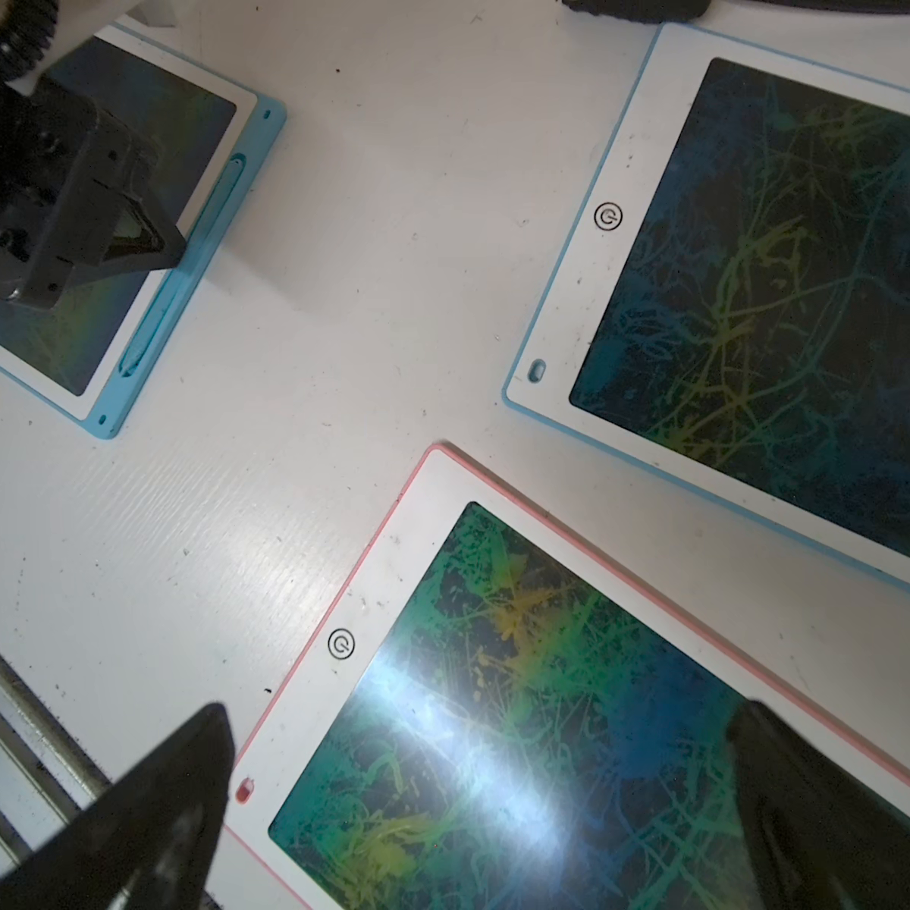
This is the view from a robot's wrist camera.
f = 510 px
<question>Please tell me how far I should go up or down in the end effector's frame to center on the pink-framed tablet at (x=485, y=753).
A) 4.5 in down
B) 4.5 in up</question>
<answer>A</answer>
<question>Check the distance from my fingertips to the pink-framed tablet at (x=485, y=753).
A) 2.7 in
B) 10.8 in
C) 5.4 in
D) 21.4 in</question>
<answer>C</answer>
